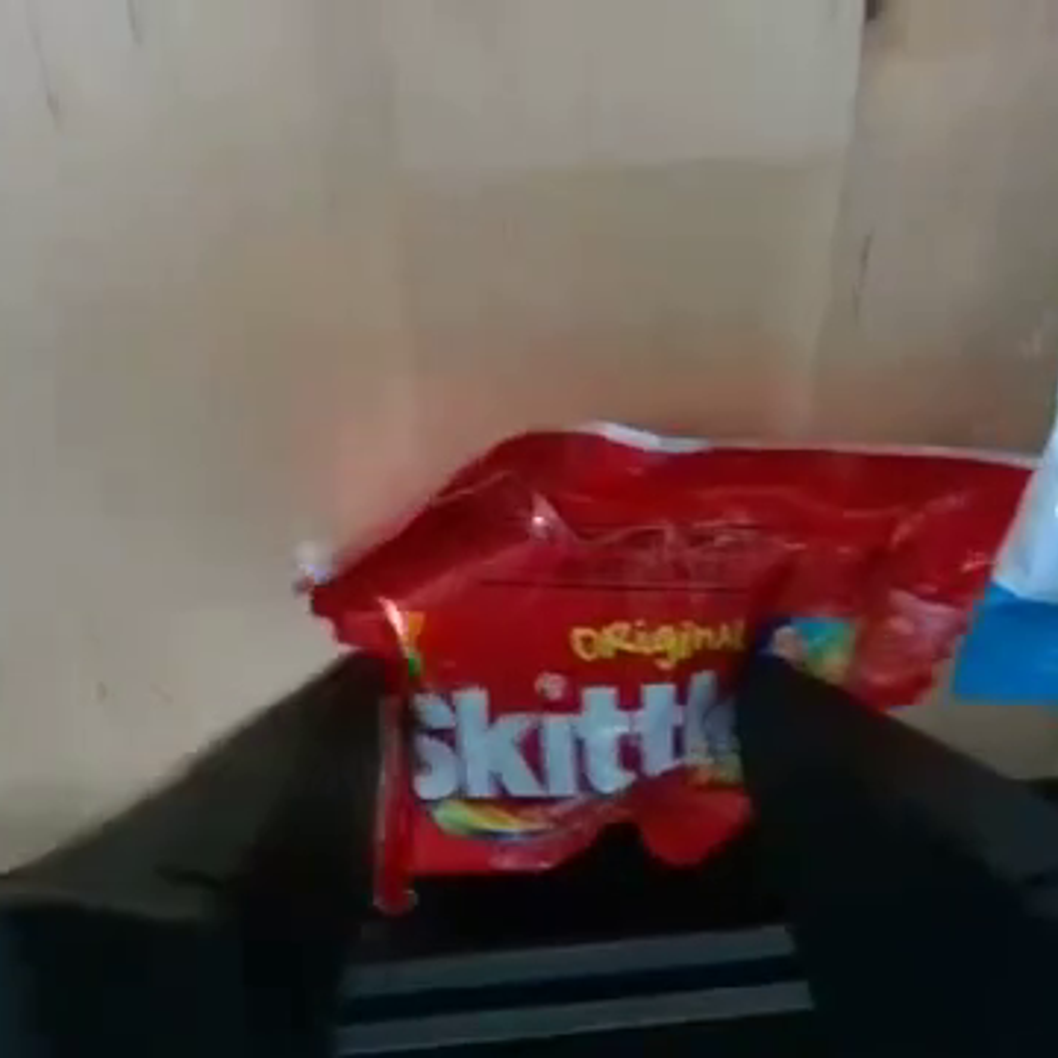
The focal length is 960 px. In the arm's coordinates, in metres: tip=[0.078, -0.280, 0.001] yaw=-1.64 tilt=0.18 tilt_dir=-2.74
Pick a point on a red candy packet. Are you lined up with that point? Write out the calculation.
Red candy packet: pixel (568, 598)
Where the gripper would land: (572, 703)
Error right in the picture ≈ -0.002 m
Error up in the picture ≈ 0.018 m
Picture right, in the arm's axes = (cos(yaw), sin(yaw)) = (cos(-1.64), sin(-1.64)) = (-0.069, -0.998)
Picture up, in the arm's axes = (-sin(yaw), cos(yaw)) = (0.998, -0.069)
Move = error right * picture right + error up * picture up = -0.002 * (-0.069, -0.998) + 0.018 * (0.998, -0.069) = (0.018, 0.001) m
Goal = tip + move = (0.078, -0.280) + (0.018, 0.001) = (0.096, -0.279) m
Distance to move = sqrt(0.018^2 + 0.001^2) = 0.018 m
Lined up (within 0.02 m)? 0.018 < 0.02, so yes
